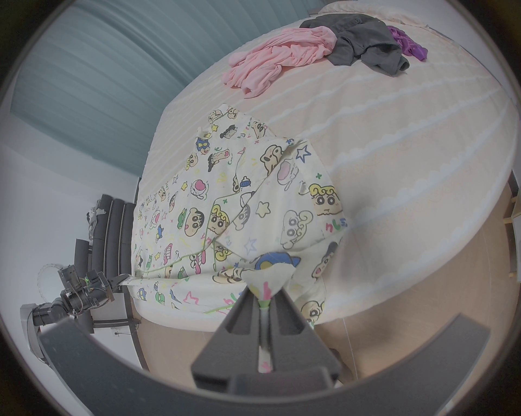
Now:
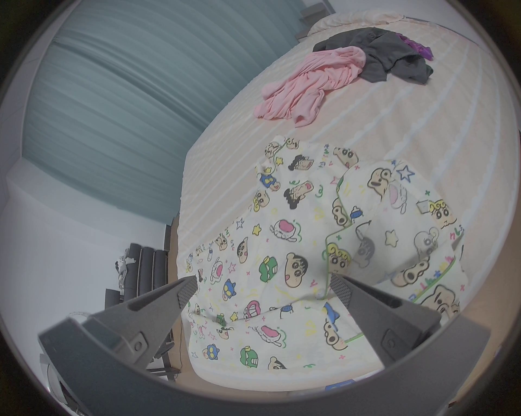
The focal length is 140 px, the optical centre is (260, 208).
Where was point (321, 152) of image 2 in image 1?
[246, 124]
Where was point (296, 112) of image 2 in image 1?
[245, 83]
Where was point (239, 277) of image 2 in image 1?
[166, 223]
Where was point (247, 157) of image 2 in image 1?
[201, 120]
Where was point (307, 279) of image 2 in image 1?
[201, 231]
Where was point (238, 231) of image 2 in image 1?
[173, 185]
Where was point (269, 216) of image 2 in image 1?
[193, 175]
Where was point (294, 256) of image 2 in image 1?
[196, 211]
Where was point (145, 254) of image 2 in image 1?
[115, 206]
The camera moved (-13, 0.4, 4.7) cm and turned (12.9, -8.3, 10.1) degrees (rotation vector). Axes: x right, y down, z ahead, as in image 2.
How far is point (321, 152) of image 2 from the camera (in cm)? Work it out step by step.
In image 1: (246, 124)
Lens distortion: too large to triangulate
Estimated depth ≈ 24.4 cm
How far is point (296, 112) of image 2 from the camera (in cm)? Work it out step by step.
In image 1: (245, 83)
Lens distortion: too large to triangulate
Estimated depth ≈ 29.6 cm
